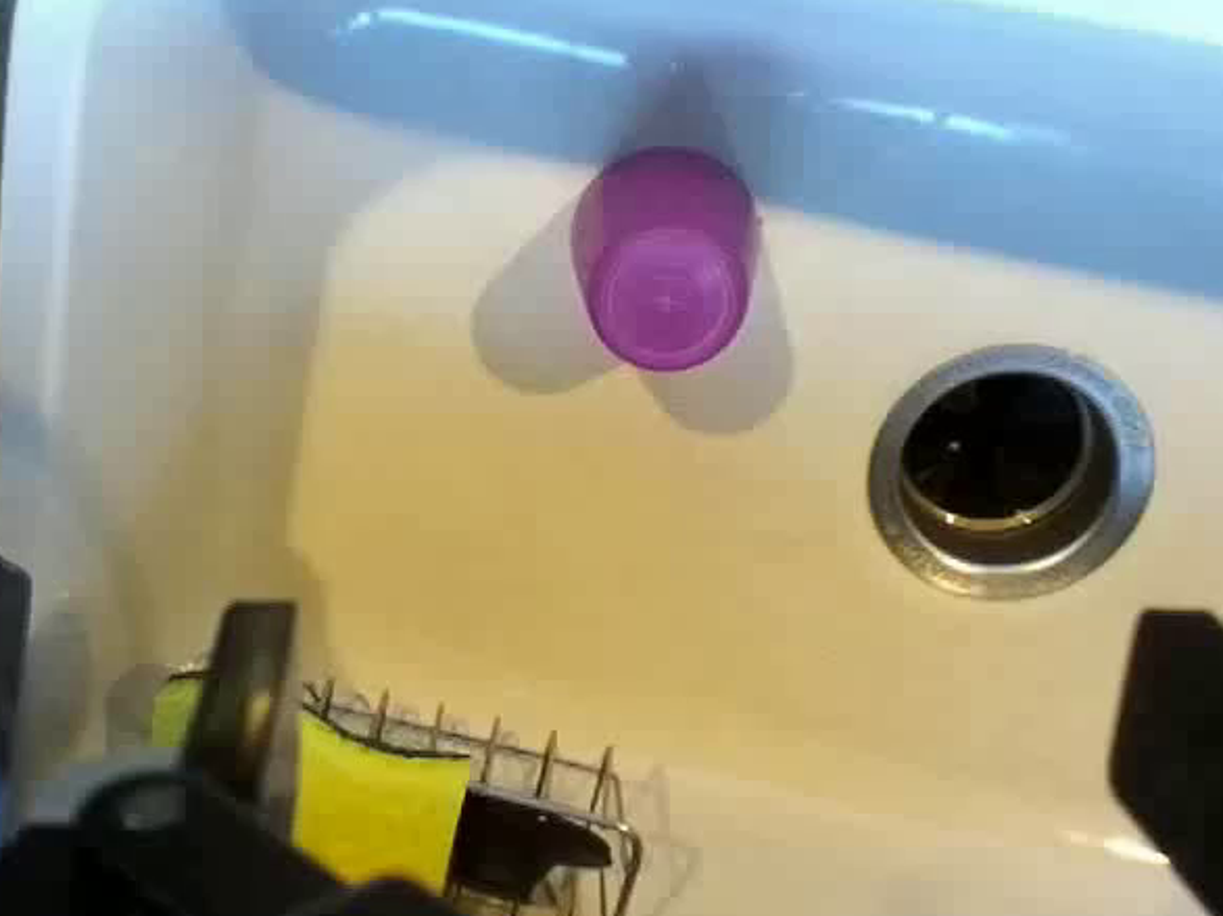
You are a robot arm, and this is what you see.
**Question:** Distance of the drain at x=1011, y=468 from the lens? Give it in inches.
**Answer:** 26in

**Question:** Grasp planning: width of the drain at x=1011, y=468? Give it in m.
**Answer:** 0.11m

